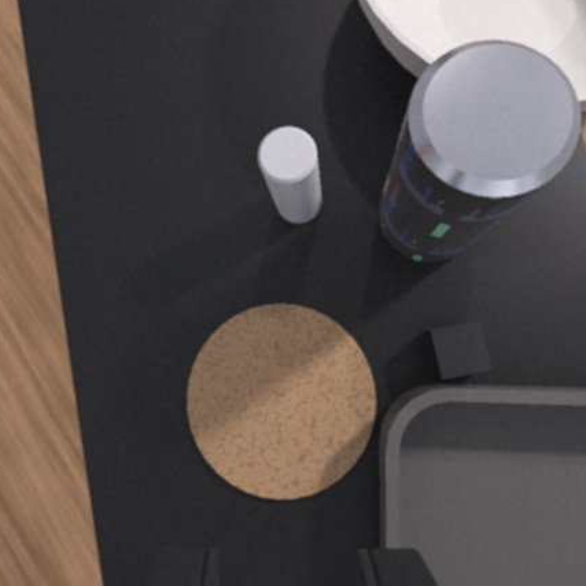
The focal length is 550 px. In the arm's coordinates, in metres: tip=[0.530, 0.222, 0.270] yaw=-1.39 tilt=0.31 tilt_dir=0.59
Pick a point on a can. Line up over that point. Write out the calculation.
Can: at (475, 146)
Spot straight below the gripper: (322, 419)
Gap right in the picture ≈ 0.051 m
Gap up in the picture ≈ 0.097 m
Picture right, in the arm's axes = (cos(yaw), sin(yaw)) = (cos(-1.39), sin(-1.39)) = (0.180, -0.984)
Picture up, in the arm's axes = (-sin(yaw), cos(yaw)) = (0.984, 0.180)
Move = gap right × picture right + gap up × picture up = 0.051 × (0.180, -0.984) + 0.097 × (0.984, 0.180) = (0.105, -0.033) m
Target = tip + move = (0.530, 0.222) + (0.105, -0.033) = (0.635, 0.189) m
Distance to move = √(0.105² + (-0.033)²) = 0.110 m
Lined up already (within 0.02 m)? 0.110 ≥ 0.02, so no
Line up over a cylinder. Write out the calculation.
Cylinder: at (291, 173)
Spot straight below the gripper: (322, 419)
Gap right in the picture ≈ -0.011 m
Gap up in the picture ≈ 0.109 m
Picture right, in the arm's axes = (cos(yaw), sin(yaw)) = (cos(-1.39), sin(-1.39)) = (0.180, -0.984)
Picture up, in the arm's axes = (-sin(yaw), cos(yaw)) = (0.984, 0.180)
Move = gap right × picture right + gap up × picture up = -0.011 × (0.180, -0.984) + 0.109 × (0.984, 0.180) = (0.105, 0.030) m
Target = tip + move = (0.530, 0.222) + (0.105, 0.030) = (0.635, 0.252) m
Distance to move = √(0.105² + 0.030²) = 0.109 m
Lined up already (within 0.02 m)? 0.109 ≥ 0.02, so no
